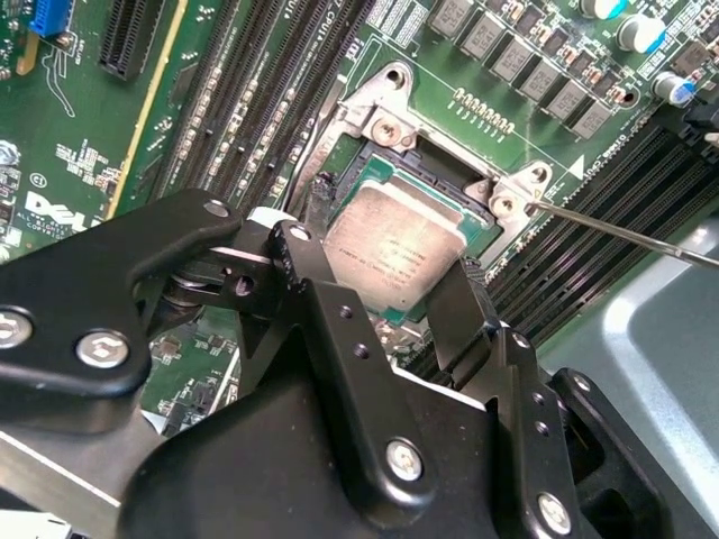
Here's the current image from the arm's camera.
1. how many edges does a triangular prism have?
nine edges
2. What is the distance between the camera and the thin locking lever at column 627, row 234? Roughly is fine. Reply in plain English.
Approximately 11 cm.
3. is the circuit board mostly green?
yes, the board is mostly green.
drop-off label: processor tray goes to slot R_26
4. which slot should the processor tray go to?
slot R_26
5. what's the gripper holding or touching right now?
it looks like it's holding a cpu between its fingers.
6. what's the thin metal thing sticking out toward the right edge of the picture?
it's a thin metal lever attached to the socket frame.
